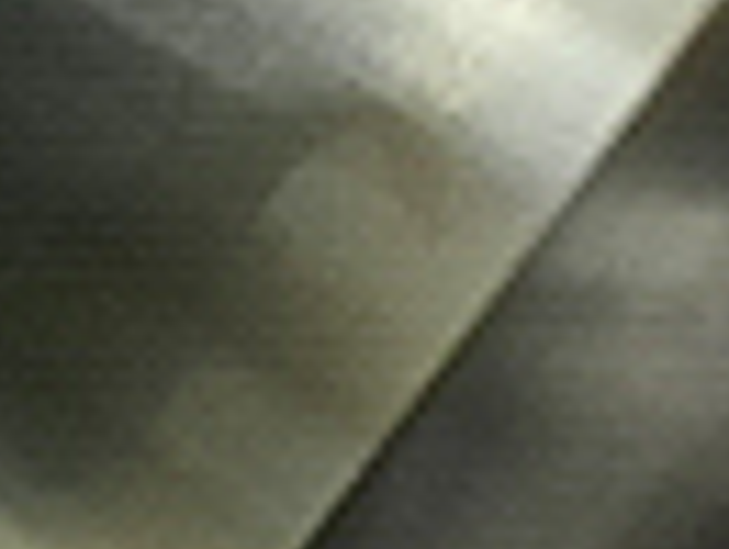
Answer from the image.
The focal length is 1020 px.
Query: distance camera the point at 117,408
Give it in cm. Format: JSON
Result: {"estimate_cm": 17.3}
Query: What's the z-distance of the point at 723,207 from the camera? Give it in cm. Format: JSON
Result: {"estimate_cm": 18.0}
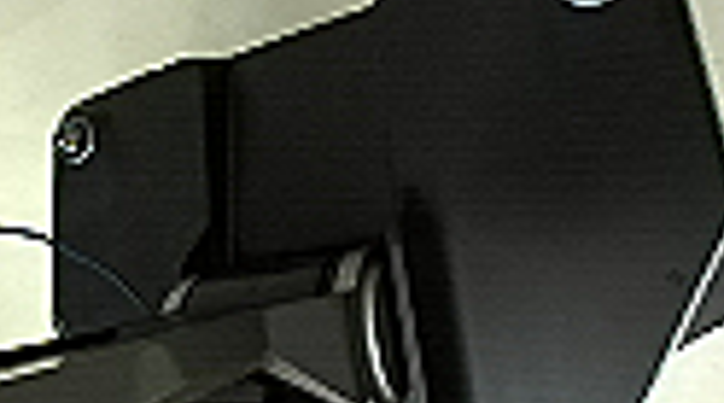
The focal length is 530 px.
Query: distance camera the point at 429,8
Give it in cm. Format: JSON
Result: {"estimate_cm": 45.1}
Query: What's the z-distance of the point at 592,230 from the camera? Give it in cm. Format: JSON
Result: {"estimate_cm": 38.9}
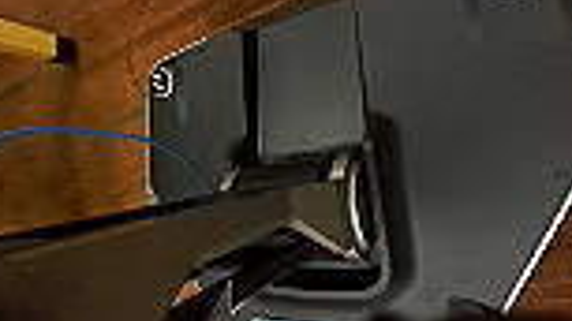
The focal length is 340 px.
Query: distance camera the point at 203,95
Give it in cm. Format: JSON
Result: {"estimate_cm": 58.2}
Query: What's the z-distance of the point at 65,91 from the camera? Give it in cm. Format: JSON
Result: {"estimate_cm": 123.5}
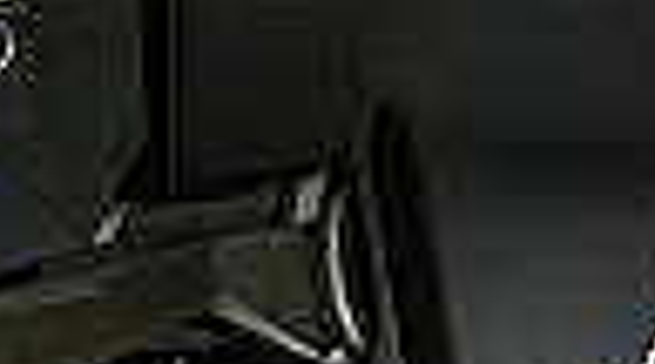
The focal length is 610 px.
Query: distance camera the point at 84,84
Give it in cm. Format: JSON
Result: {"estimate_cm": 54.2}
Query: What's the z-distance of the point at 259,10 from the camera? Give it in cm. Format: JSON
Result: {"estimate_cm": 52.0}
